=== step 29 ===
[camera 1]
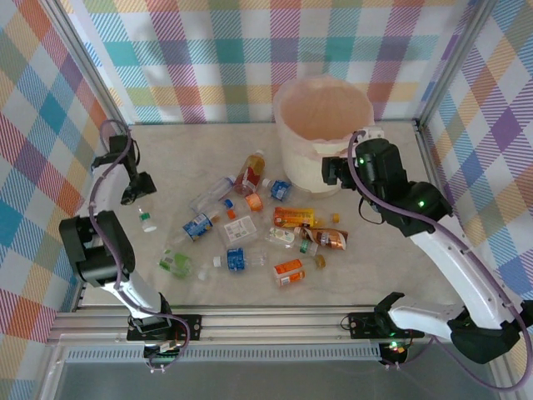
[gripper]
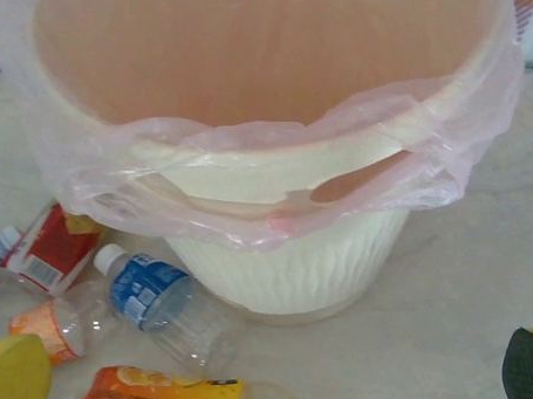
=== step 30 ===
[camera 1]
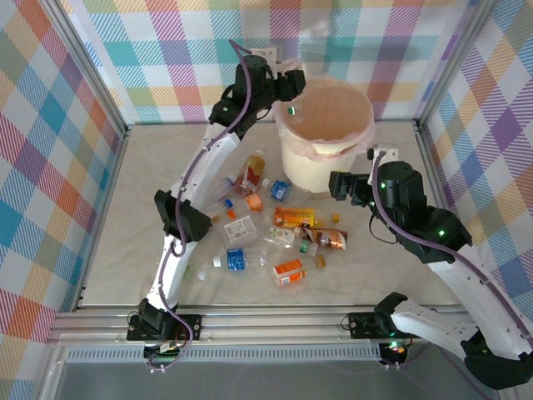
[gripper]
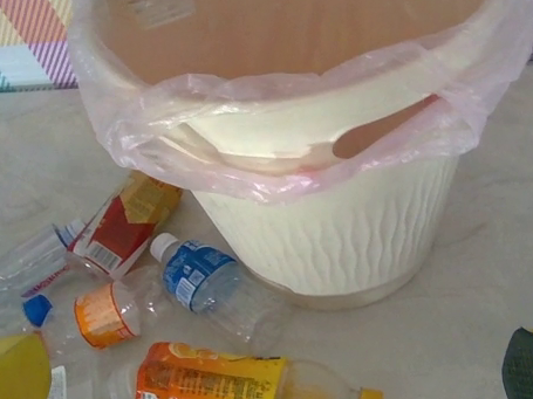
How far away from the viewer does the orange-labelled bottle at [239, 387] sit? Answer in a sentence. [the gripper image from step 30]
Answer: Looking through the camera, the orange-labelled bottle at [239, 387] is about 36.8 cm away.
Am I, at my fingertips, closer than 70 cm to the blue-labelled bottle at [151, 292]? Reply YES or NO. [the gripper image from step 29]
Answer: YES
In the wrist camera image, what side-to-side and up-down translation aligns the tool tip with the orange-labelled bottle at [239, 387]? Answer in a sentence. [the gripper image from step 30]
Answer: Getting the TCP in line with the orange-labelled bottle at [239, 387] takes 2.6 cm to the left and 23.7 cm down.
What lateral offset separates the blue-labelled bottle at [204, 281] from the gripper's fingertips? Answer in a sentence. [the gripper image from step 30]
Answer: The left/right displacement of the blue-labelled bottle at [204, 281] relative to the tool tip is 6.3 cm to the left.
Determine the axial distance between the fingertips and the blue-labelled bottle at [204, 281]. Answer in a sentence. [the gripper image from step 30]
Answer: Measured along the approach axis, the fingertips are short of the blue-labelled bottle at [204, 281] by 27.9 cm.
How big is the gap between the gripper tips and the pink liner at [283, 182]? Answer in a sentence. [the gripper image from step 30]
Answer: From the end effector fingertips to the pink liner at [283, 182] it is 15.3 cm.
